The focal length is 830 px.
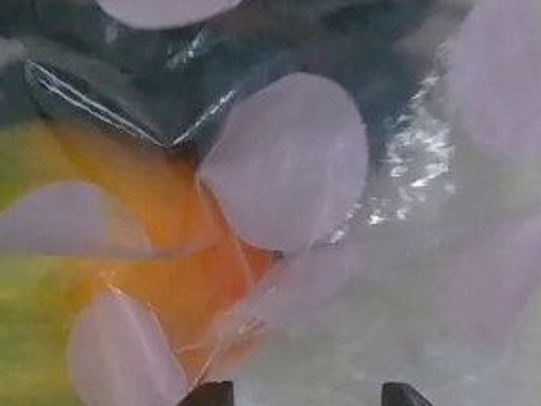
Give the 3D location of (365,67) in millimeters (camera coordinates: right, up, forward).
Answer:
(22, 31, 185)

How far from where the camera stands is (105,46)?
0.609 feet

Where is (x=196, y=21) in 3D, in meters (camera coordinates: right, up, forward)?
(-0.016, 0.040, 0.182)

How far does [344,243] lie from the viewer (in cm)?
19.1

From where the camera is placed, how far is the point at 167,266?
7.44 inches

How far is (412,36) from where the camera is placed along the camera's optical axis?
185mm

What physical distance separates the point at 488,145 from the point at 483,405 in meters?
0.07

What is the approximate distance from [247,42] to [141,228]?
4.8cm

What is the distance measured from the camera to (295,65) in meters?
0.18

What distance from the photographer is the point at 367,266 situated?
19.6 centimetres

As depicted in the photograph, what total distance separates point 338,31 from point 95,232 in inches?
2.77

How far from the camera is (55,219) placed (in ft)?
0.61

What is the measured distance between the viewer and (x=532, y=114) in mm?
189

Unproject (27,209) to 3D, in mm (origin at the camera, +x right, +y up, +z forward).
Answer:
(-53, -1, 185)

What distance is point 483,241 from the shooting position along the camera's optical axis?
7.72 inches

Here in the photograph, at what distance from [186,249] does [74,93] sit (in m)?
0.04
